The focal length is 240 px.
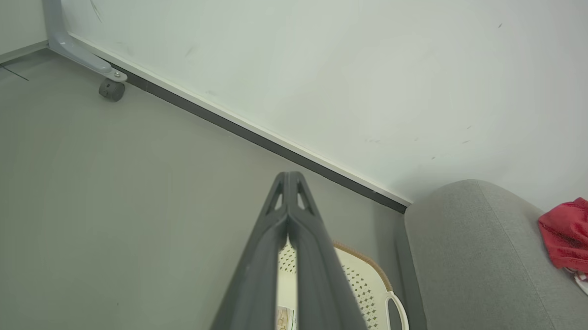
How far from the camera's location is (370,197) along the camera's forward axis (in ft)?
2.83

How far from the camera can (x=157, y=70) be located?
2.180 feet

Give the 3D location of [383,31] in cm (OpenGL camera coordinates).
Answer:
(20.4, 30.5, -54.5)

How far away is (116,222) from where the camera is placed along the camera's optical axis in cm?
45.8

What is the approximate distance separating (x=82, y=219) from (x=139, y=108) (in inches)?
13.78

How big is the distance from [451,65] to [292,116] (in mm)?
415

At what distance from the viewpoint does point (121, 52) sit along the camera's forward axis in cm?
63.9

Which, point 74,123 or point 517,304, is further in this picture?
point 74,123

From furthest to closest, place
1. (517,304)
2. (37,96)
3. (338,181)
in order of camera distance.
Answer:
(338,181), (37,96), (517,304)

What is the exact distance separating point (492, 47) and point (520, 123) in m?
0.25

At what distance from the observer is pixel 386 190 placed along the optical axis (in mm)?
832

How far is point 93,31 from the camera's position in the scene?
61.1 cm

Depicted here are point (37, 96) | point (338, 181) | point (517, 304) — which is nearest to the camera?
point (517, 304)

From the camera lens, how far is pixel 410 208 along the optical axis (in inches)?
28.46

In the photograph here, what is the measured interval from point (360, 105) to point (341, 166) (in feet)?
0.71

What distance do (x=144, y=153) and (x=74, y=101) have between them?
0.23 m

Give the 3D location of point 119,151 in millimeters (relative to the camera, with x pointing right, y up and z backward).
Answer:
(-420, 34, -553)

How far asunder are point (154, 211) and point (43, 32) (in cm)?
53.2

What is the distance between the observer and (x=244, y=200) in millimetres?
636

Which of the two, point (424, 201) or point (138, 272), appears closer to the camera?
point (138, 272)

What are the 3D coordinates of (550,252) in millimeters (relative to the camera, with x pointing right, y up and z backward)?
(504, -172, -443)

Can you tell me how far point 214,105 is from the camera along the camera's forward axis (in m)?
0.71

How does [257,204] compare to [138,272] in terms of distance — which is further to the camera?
[257,204]
